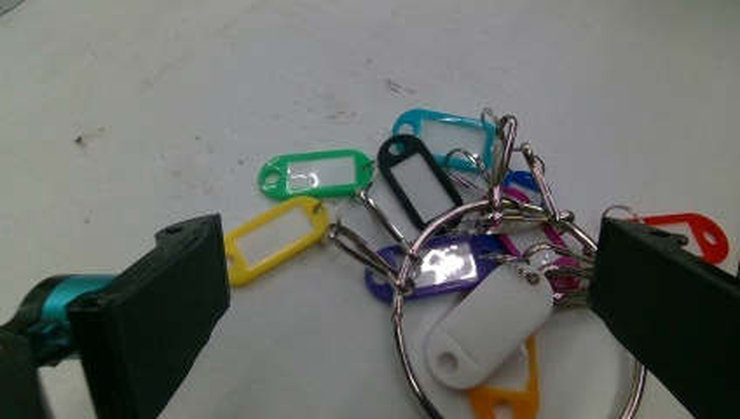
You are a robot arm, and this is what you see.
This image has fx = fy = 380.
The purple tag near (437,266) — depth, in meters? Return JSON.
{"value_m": 0.14}

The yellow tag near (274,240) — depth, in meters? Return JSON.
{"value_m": 0.15}

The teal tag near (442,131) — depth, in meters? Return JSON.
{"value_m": 0.17}

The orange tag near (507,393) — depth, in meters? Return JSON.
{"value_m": 0.12}

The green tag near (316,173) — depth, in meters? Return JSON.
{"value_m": 0.16}

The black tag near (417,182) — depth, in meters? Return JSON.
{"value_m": 0.16}

